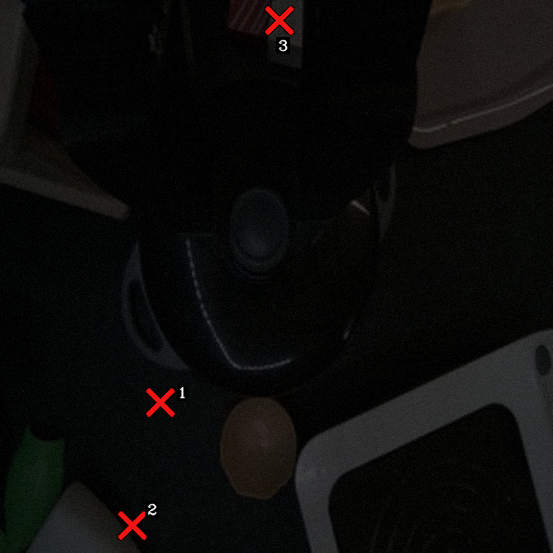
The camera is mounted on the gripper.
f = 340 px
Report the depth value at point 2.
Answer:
215 millimeters
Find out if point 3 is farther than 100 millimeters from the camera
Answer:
Yes
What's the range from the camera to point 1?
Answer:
218 millimeters
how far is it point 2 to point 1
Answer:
61 millimeters
